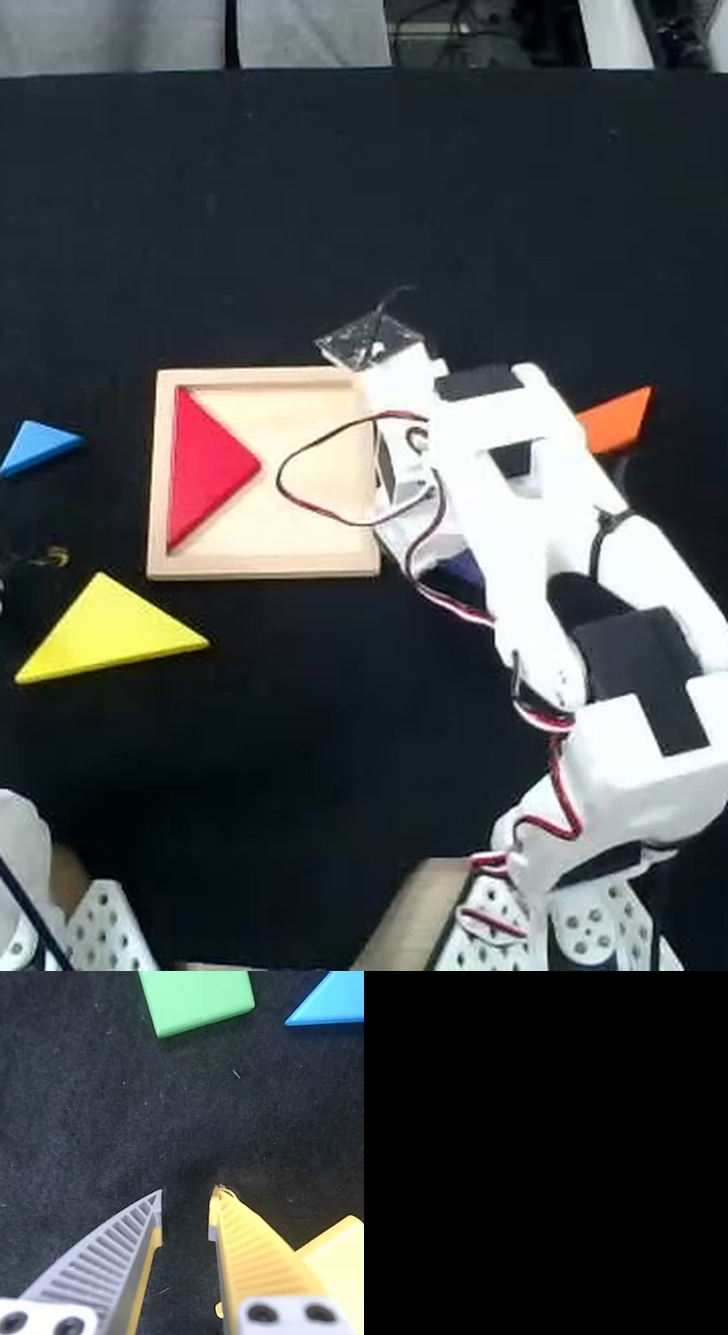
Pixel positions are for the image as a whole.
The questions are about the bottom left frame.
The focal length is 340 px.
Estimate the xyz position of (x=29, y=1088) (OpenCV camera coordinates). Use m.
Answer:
(-0.063, -0.027, 0.145)

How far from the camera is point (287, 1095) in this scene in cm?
13.9

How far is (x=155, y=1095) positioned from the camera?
142mm

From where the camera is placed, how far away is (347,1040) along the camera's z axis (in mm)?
135

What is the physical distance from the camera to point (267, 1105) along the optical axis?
140 mm

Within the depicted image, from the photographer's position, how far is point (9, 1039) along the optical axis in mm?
143

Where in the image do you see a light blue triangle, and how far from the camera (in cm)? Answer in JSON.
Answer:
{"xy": [356, 1002], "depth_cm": 12.3}

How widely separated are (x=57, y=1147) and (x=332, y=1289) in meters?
0.13

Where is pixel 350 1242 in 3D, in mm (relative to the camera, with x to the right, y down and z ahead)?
(69, 37, 140)

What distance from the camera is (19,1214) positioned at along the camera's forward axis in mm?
154

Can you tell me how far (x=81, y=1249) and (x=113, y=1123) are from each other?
62mm

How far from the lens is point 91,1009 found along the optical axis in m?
0.14

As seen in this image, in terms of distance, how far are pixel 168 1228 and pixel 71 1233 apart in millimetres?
43

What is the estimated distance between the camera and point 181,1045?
0.455 feet

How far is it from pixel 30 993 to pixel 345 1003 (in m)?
0.12
